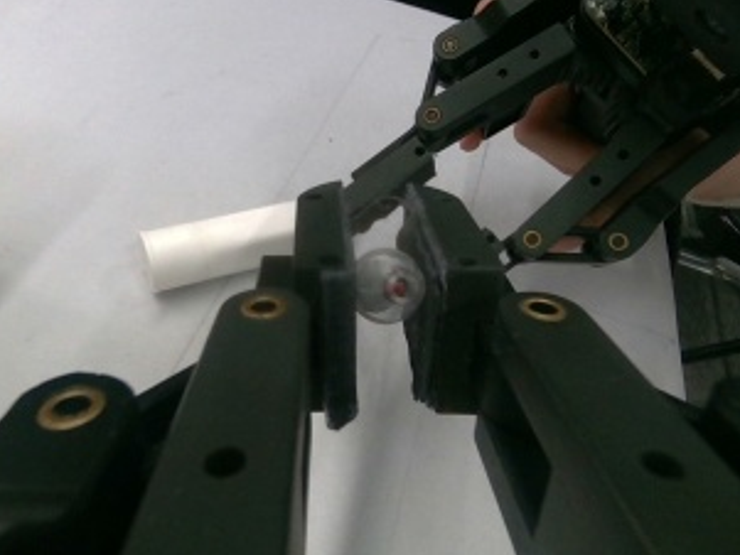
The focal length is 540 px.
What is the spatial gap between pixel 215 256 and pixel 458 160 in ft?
0.524

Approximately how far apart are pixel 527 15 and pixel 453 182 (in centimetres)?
13.1

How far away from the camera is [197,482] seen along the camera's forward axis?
5.2 centimetres

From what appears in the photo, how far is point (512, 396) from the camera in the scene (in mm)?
81

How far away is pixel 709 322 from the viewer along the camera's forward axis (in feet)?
4.092

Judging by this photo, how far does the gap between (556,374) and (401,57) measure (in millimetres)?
337

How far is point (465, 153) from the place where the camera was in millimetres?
311

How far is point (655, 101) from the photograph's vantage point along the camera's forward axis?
0.151 m

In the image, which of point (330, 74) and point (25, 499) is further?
point (330, 74)

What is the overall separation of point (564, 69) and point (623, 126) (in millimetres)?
27

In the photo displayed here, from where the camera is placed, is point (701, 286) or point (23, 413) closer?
point (23, 413)

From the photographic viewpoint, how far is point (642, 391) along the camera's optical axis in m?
0.066

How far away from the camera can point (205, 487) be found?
5.1 cm

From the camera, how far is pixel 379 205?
0.170 m

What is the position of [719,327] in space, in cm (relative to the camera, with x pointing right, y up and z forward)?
(78.7, -11.4, 124.8)

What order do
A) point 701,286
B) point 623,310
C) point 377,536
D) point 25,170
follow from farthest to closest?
point 701,286
point 623,310
point 25,170
point 377,536

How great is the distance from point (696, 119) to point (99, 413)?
0.533ft

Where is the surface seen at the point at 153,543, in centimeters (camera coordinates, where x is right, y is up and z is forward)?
(-1.9, -2.3, 4.5)

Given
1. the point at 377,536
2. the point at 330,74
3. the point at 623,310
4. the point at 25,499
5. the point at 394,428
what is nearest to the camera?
the point at 25,499

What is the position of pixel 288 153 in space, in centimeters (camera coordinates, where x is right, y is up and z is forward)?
(-4.3, 6.5, 27.9)

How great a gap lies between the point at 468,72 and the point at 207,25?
0.241 metres

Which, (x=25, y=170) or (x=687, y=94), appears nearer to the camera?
(x=687, y=94)

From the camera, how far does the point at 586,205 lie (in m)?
0.152
